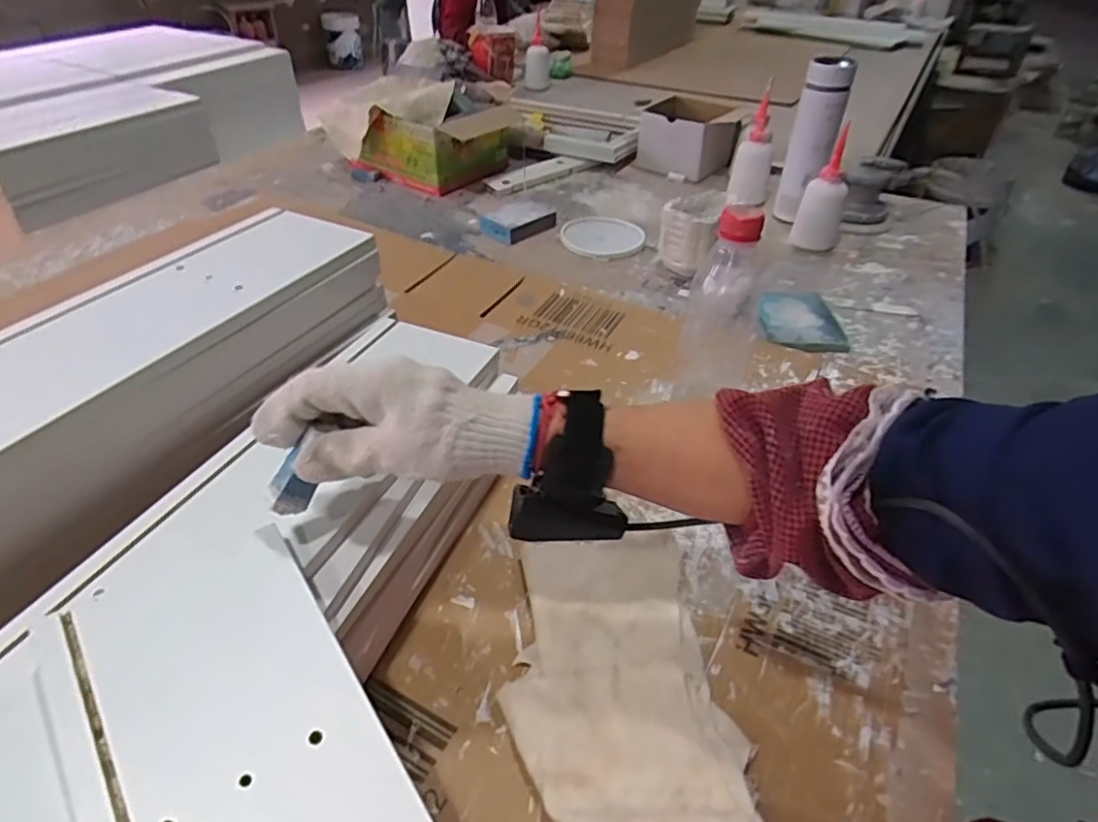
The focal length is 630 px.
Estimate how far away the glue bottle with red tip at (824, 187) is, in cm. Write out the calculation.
Edges: (850, 122), (807, 251)
Real span ≈ 19.7 cm
Span in the image = √((850 - 807)² + (251 - 122)²) = 136 px
Depth = focal length × real span / span in the image = 630 × 19.7 / 136 = 91.3 cm
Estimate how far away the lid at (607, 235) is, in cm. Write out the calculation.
Edges: (559, 230), (645, 243)
Real span ≈ 13.0 cm
Span in the image = √((645 - 559)² + (243 - 230)²) = 87 px
Depth = focal length × real span / span in the image = 630 × 13.0 / 87 = 94.1 cm
